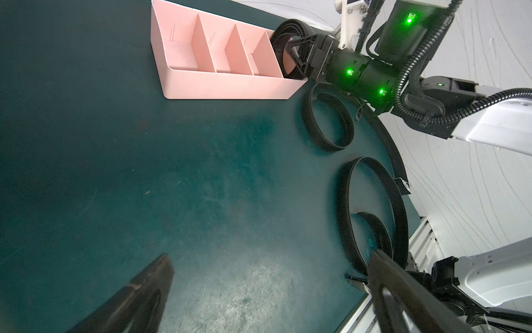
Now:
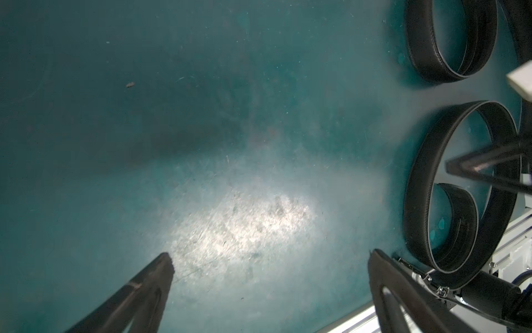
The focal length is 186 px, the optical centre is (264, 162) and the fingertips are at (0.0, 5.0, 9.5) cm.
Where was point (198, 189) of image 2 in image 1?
[196, 255]
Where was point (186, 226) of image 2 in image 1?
[190, 288]
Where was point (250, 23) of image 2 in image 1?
[217, 142]
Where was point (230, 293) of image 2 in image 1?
out of view
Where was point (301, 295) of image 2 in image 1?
[287, 329]
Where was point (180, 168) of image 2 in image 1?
[183, 242]
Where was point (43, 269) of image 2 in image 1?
out of view
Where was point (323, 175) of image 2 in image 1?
[280, 225]
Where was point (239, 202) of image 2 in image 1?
[227, 259]
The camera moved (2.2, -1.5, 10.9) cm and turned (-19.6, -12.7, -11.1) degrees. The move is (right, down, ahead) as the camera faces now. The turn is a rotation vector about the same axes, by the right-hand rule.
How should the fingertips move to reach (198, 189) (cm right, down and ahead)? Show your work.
In image 1: (196, 255)
Lens distortion: small
Without the rotation = (196, 255) rotated by (19.6, 12.7, 11.1) degrees = (235, 173)
Disparity in x = 235 - 198 = 37 px
Pixels from centre = 235 - 264 = -29 px
Depth = (focal length * move right - pixels from centre * move ahead) / disparity = (186 * 2.2 - (-29) * 10.9) / 37 = (409.2 - (-316.1)) / 37 = 725.3 / 37 = 19.6 cm
Right of the camera: about -6.9 cm
Down from the camera: about 2.6 cm
Offset = (right, down, depth) - fingertips = (-6.9, 2.6, 19.6) - (0.0, 5.0, 9.5) = (-6.9, -2.4, 10.1) cm
Would closing now pinch that exact spot? no
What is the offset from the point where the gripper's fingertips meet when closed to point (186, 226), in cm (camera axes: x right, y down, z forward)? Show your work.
In image 1: (190, 288)
Lens distortion: small
Without the rotation = (190, 288) rotated by (19.6, 12.7, 11.1) degrees = (228, 196)
Disparity in x = 228 - 186 = 42 px
Pixels from centre = 228 - 264 = -36 px
Depth = (focal length * move right - pixels from centre * move ahead) / disparity = (186 * 2.2 - (-36) * 10.9) / 42 = (409.2 - (-392.4)) / 42 = 801.6 / 42 = 19.1 cm
Right of the camera: about -8.0 cm
Down from the camera: about 6.1 cm
Offset = (right, down, depth) - fingertips = (-8.0, 6.1, 19.1) - (0.0, 5.0, 9.5) = (-8.0, 1.1, 9.6) cm
Would closing now pinch that exact spot? no
